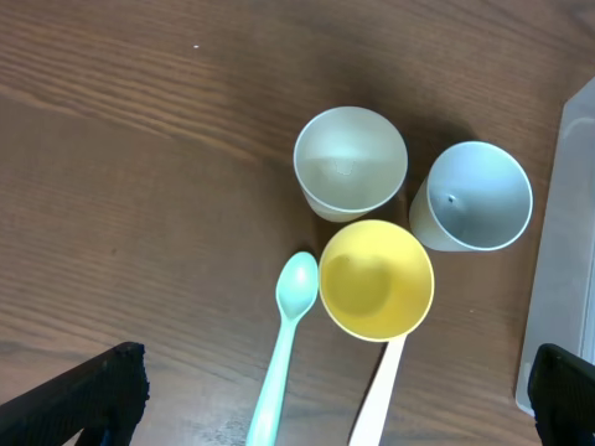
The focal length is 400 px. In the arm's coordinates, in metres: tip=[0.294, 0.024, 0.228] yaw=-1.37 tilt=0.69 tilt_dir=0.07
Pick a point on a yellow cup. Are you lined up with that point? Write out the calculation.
Yellow cup: pixel (376, 281)
Going straight down, the gripper lands at: (297, 331)
Offset right in the image ≈ 0.063 m
Offset up in the image ≈ 0.041 m
Image right, in the arm's axes = (cos(yaw), sin(yaw)) = (cos(-1.37), sin(-1.37)) = (0.199, -0.980)
Image up, in the arm's axes = (-sin(yaw), cos(yaw)) = (0.980, 0.199)
Move = offset right × image right + offset up × image up = 0.063 × (0.199, -0.980) + 0.041 × (0.980, 0.199) = (0.053, -0.054) m
Goal = tip + move = (0.294, 0.024) + (0.053, -0.054) = (0.347, -0.030) m
Length of the move = √(0.053² + (-0.054)²) = 0.076 m
Lined up (within 0.02 m)? 0.076 ≥ 0.02, so no
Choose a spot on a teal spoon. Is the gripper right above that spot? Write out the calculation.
Teal spoon: pixel (286, 335)
Going straight down, the gripper lands at: (297, 331)
Offset right in the image ≈ -0.009 m
Offset up in the image ≈ -0.002 m
Image right, in the arm's axes = (cos(yaw), sin(yaw)) = (cos(-1.37), sin(-1.37)) = (0.199, -0.980)
Image up, in the arm's axes = (-sin(yaw), cos(yaw)) = (0.980, 0.199)
Move = offset right × image right + offset up × image up = -0.009 × (0.199, -0.980) + (-0.002) × (0.980, 0.199) = (-0.004, 0.008) m
Goal = tip + move = (0.294, 0.024) + (-0.004, 0.008) = (0.290, 0.032) m
Length of the move = √((-0.004)² + 0.008²) = 0.009 m
Lined up (within 0.02 m)? 0.009 < 0.02, so yes
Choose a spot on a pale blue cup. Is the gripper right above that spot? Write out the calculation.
Pale blue cup: pixel (472, 196)
Going straight down, the gripper lands at: (297, 331)
Offset right in the image ≈ 0.144 m
Offset up in the image ≈ 0.112 m
Image right, in the arm's axes = (cos(yaw), sin(yaw)) = (cos(-1.37), sin(-1.37)) = (0.199, -0.980)
Image up, in the arm's axes = (-sin(yaw), cos(yaw)) = (0.980, 0.199)
Move = offset right × image right + offset up × image up = 0.144 × (0.199, -0.980) + 0.112 × (0.980, 0.199) = (0.138, -0.119) m
Goal = tip + move = (0.294, 0.024) + (0.138, -0.119) = (0.432, -0.095) m
Length of the move = √(0.138² + (-0.119)²) = 0.182 m
Lined up (within 0.02 m)? 0.182 ≥ 0.02, so no
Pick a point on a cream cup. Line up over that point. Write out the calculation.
Cream cup: pixel (351, 162)
Going straight down, the gripper lands at: (297, 331)
Offset right in the image ≈ 0.040 m
Offset up in the image ≈ 0.139 m
Image right, in the arm's axes = (cos(yaw), sin(yaw)) = (cos(-1.37), sin(-1.37)) = (0.199, -0.980)
Image up, in the arm's axes = (-sin(yaw), cos(yaw)) = (0.980, 0.199)
Move = offset right × image right + offset up × image up = 0.040 × (0.199, -0.980) + 0.139 × (0.980, 0.199) = (0.144, -0.012) m
Goal = tip + move = (0.294, 0.024) + (0.144, -0.012) = (0.438, 0.012) m
Length of the move = √(0.144² + (-0.012)²) = 0.144 m
Lined up before moving (within 0.02 m)? 0.144 ≥ 0.02, so no
